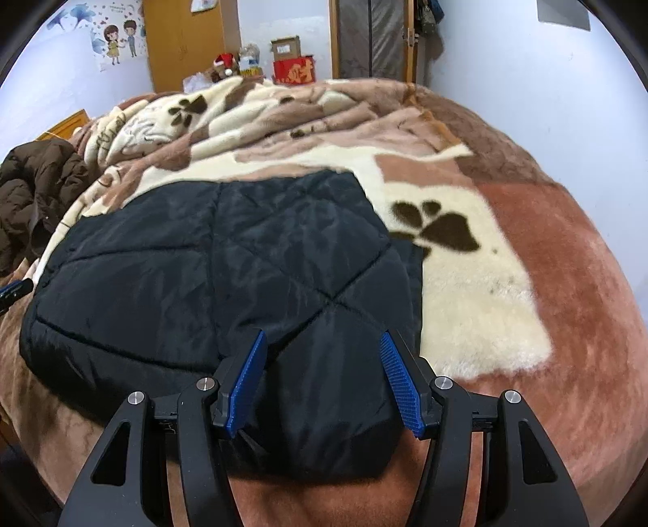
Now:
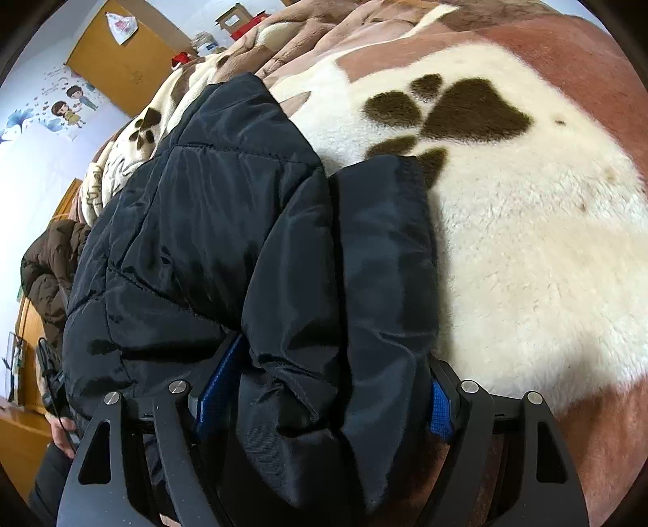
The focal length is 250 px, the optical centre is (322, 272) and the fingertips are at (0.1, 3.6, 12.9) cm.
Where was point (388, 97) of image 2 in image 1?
[408, 206]
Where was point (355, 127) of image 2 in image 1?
[383, 215]
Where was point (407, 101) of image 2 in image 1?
[417, 214]
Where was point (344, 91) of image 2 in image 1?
[379, 186]
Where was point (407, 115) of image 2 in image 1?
[414, 221]
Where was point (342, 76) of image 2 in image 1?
[378, 172]
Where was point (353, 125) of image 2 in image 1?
[381, 214]
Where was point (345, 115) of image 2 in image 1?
[379, 204]
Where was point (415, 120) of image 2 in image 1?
[418, 226]
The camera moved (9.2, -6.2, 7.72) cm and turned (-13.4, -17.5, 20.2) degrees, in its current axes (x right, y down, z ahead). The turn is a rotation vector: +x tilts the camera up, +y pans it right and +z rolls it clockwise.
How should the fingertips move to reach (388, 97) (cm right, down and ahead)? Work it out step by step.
In image 1: (408, 206)
Lens distortion: too large to triangulate
Depth by eye ≈ 15.4 cm
Right of the camera ≈ 5.1 cm
Down from the camera ≈ -13.6 cm
From the fingertips = (right, down, depth) − fingertips = (5.1, -13.6, 15.4) − (0.1, 3.6, 12.9) = (5.0, -17.2, 2.5) cm
Between the fingers? no
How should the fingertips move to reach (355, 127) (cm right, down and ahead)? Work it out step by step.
In image 1: (383, 215)
Lens distortion: large, but it mostly cancels out here
With the camera's turn undone = (383, 215) rotated by (13.4, 17.5, -20.2) degrees = (441, 99)
Disparity in x = 441 − 355 = 86 px
Pixels from centre = 441 − 322 = 119 px
Depth = (focal length × move right − pixels from centre × move ahead) ÷ disparity = (250 × 9.2 − 119 × 7.72) ÷ 86 = (2300 − 918.68) ÷ 86 = 1381.32 ÷ 86 = 16.1 cm
Right of the camera ≈ 2.4 cm
Down from the camera ≈ -10.7 cm
From the fingertips = (right, down, depth) − fingertips = (2.4, -10.7, 16.1) − (0.1, 3.6, 12.9) = (2.3, -14.3, 3.2) cm
Between the fingers? no
